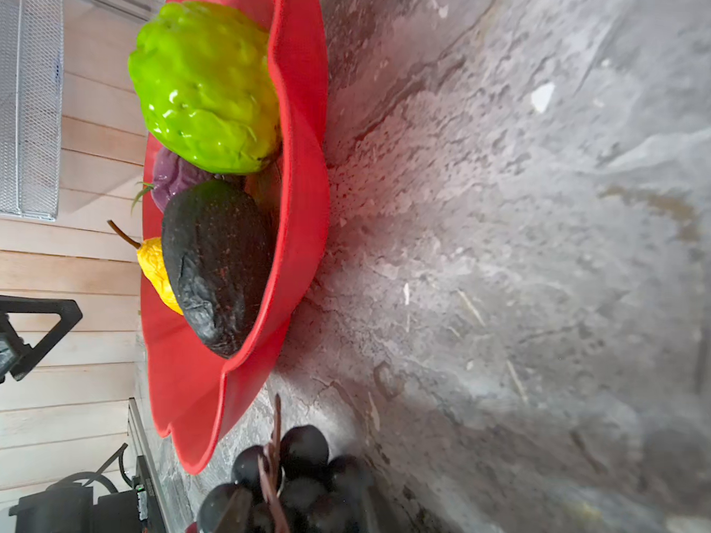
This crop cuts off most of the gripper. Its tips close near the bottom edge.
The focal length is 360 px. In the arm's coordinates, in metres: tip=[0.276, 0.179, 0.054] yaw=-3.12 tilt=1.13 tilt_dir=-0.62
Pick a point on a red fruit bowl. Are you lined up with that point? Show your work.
Red fruit bowl: at (206, 388)
Going straight down, the gripper lands at: (310, 505)
Offset right in the picture: about -0.122 m
Offset up in the picture: about 0.017 m
Picture right, in the arm's axes = (cos(yaw), sin(yaw)) = (cos(-3.12), sin(-3.12)) = (-1.000, -0.022)
Picture up, in the arm's axes = (-sin(yaw), cos(yaw)) = (0.022, -1.000)
Move = offset right * picture right + offset up * picture up = -0.122 * (-1.000, -0.022) + 0.017 * (0.022, -1.000) = (0.122, -0.014) m
Target = tip + move = (0.276, 0.179) + (0.122, -0.014) = (0.398, 0.165) m
Distance to move = sqrt(0.122^2 + (-0.014)^2) = 0.123 m
Lined up (within 0.02 m)? 0.123 >= 0.02, so no
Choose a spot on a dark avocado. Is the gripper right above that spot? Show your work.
Dark avocado: at (217, 240)
Going straight down, the gripper lands at: (310, 505)
Offset right in the picture: about -0.075 m
Offset up in the picture: about 0.086 m
Picture right, in the arm's axes = (cos(yaw), sin(yaw)) = (cos(-3.12), sin(-3.12)) = (-1.000, -0.022)
Picture up, in the arm's axes = (-sin(yaw), cos(yaw)) = (0.022, -1.000)
Move = offset right * picture right + offset up * picture up = -0.075 * (-1.000, -0.022) + 0.086 * (0.022, -1.000) = (0.077, -0.084) m
Target = tip + move = (0.276, 0.179) + (0.077, -0.084) = (0.353, 0.095) m
Distance to move = sqrt(0.077^2 + (-0.084)^2) = 0.114 m
Lined up (within 0.02 m)? 0.114 >= 0.02, so no
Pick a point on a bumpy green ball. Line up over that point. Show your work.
Bumpy green ball: at (203, 85)
Going straight down, the gripper lands at: (310, 505)
Offset right in the picture: about -0.056 m
Offset up in the picture: about 0.141 m
Picture right, in the arm's axes = (cos(yaw), sin(yaw)) = (cos(-3.12), sin(-3.12)) = (-1.000, -0.022)
Picture up, in the arm's axes = (-sin(yaw), cos(yaw)) = (0.022, -1.000)
Move = offset right * picture right + offset up * picture up = -0.056 * (-1.000, -0.022) + 0.141 * (0.022, -1.000) = (0.059, -0.140) m
Target = tip + move = (0.276, 0.179) + (0.059, -0.140) = (0.335, 0.039) m
Distance to move = sqrt(0.059^2 + (-0.140)^2) = 0.152 m
Lined up before moving (within 0.02 m)? 0.152 >= 0.02, so no
